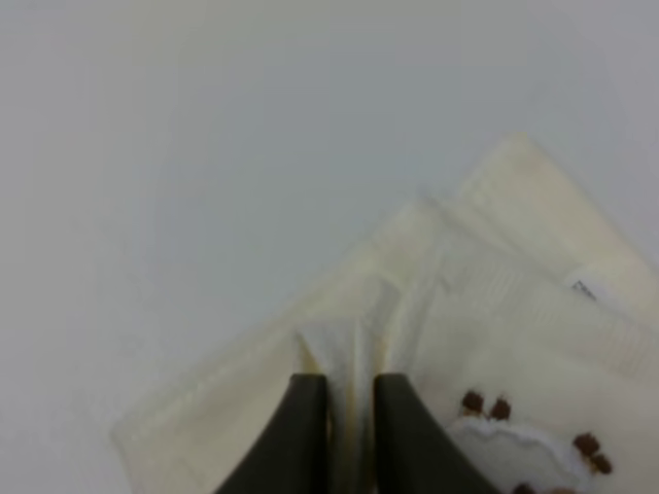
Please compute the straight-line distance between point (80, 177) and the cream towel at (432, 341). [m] 0.109
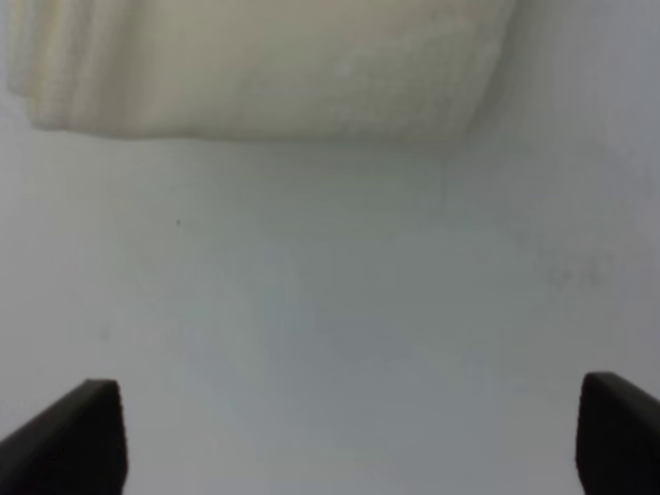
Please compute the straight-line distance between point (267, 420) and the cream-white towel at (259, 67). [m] 0.135
